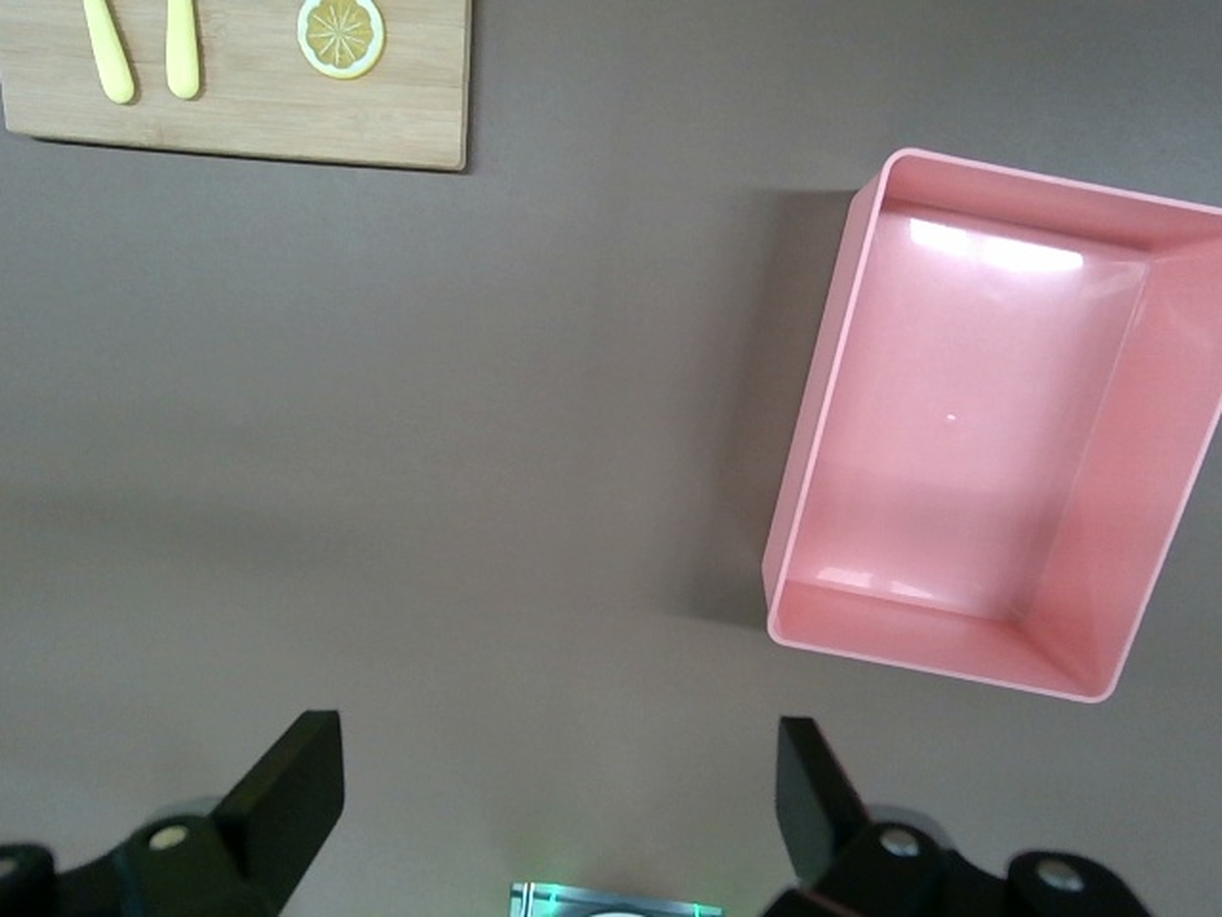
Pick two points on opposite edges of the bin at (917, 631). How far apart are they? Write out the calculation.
Physical span ≈ 32.5 cm
Edge pixels: (956, 674), (1052, 179)
Apparent span = √((1052 − 956)² + (674 − 179)²) = 504 px
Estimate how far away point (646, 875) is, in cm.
66.3
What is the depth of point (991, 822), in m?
0.633
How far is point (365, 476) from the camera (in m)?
0.591
